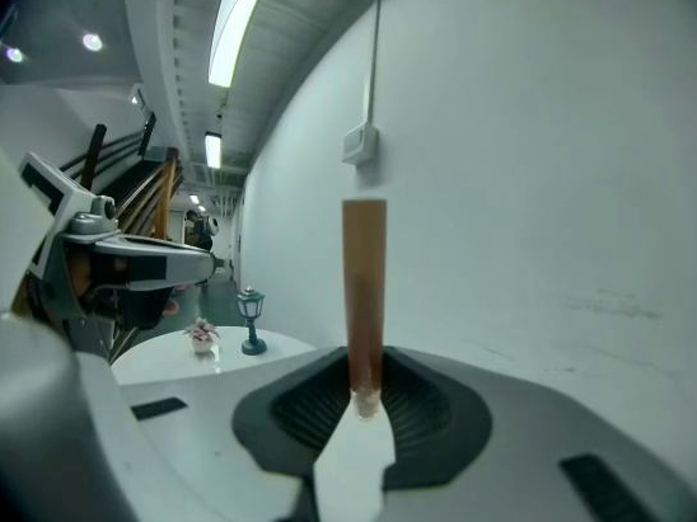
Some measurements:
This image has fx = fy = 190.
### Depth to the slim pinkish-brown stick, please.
8 cm.

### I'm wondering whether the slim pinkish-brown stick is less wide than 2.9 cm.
Yes.

